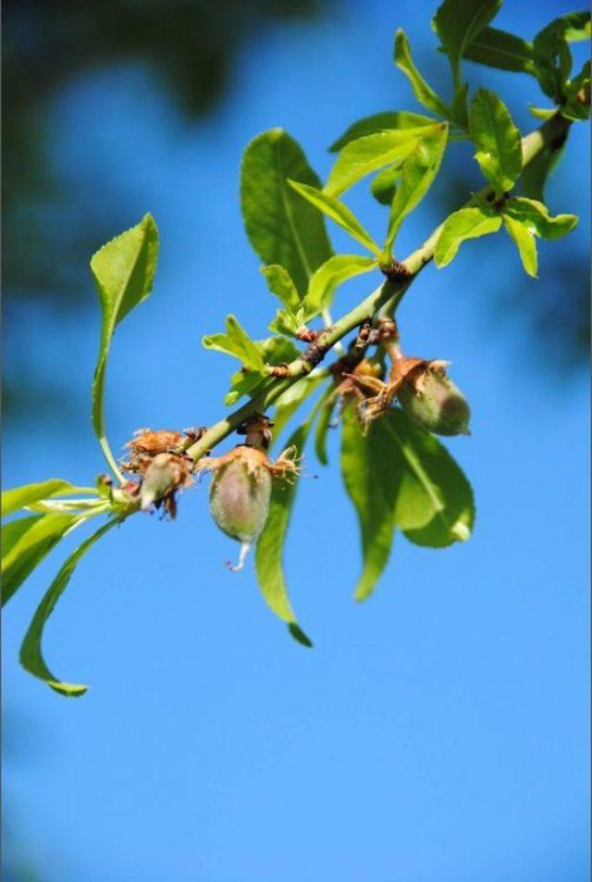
The longest side of the green leaf at (118, 300) is approximately 3.9 cm.
Taking its longest dimension, the young almond fruit at (245, 485) measures about 2.2 cm.
The estimated width of the young almond fruit at (245, 485) is 1.1 cm.
The estimated distance from the almond tree branch at (367, 304) to the young almond fruit at (245, 485) is 3.4 cm.
The distance from the camera to the almond tree branch at (367, 304) comes out to 27.4 cm.
